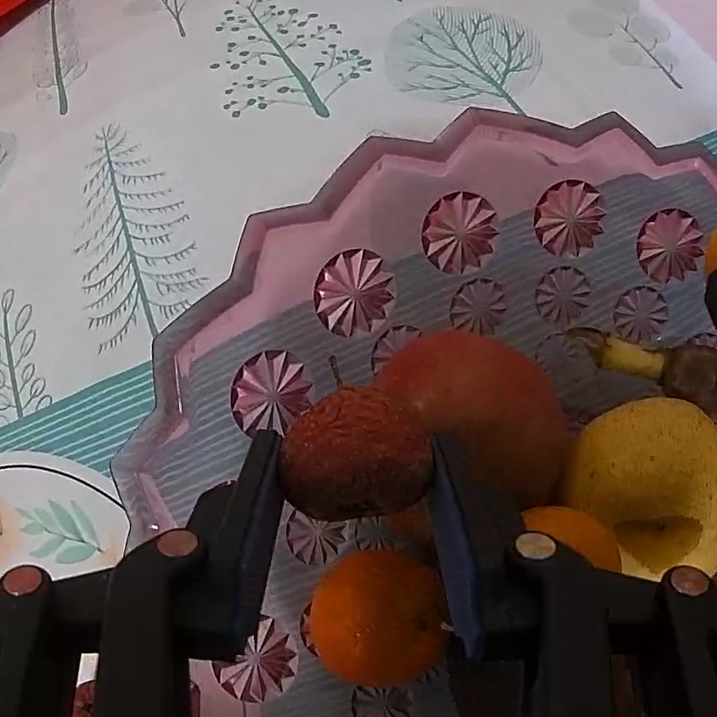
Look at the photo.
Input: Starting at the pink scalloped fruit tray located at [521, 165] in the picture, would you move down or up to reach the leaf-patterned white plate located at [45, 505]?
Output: down
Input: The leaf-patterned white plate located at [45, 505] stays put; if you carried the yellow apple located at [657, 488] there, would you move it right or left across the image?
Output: left
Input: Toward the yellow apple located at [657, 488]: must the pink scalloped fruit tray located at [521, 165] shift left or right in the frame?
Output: right
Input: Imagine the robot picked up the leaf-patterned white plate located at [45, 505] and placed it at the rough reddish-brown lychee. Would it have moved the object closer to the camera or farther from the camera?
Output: closer
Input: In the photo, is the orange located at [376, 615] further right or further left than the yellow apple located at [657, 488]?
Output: left
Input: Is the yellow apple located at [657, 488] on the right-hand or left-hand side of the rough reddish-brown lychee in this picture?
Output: right
